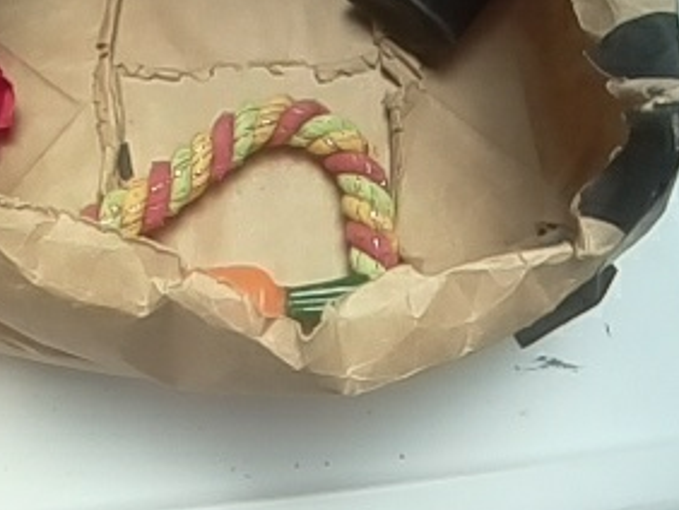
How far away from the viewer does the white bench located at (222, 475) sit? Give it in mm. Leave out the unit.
276

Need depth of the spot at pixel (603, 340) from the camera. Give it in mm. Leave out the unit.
313

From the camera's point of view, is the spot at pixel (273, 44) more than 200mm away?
Yes.

